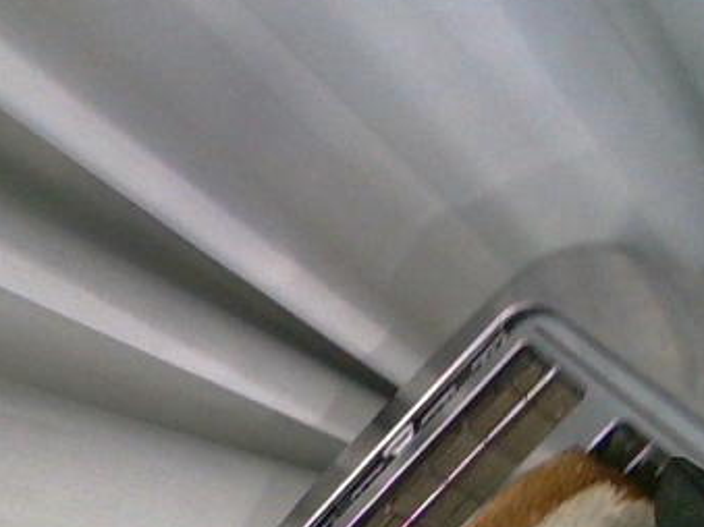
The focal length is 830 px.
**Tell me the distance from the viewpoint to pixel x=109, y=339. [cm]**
36.6

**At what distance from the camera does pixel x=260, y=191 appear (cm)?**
37.5

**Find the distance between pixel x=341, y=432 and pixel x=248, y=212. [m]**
0.139

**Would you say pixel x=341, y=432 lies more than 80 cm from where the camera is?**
no

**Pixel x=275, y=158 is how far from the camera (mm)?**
385

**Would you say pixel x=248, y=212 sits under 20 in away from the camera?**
yes

